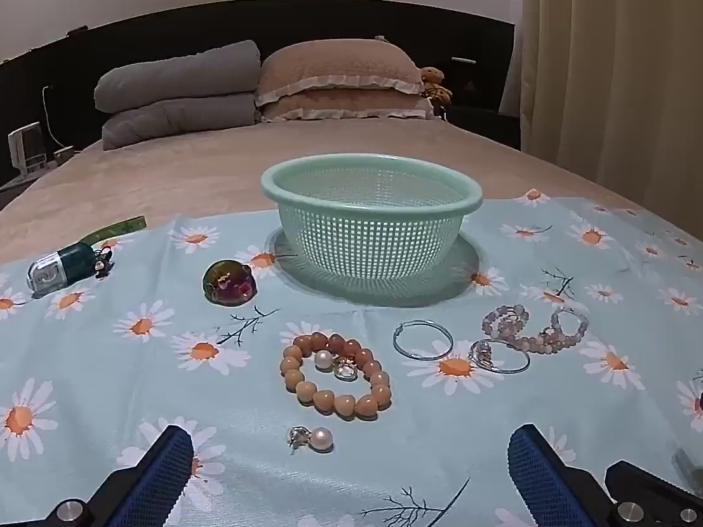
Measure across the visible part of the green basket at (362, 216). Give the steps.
Actual size ≈ 15.1 cm
Edge pixels: (279, 217), (462, 217)
Size in the image = 462 − 279 = 183 px
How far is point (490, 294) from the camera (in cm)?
33.3
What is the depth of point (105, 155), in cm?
101.2
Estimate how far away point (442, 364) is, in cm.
25.8
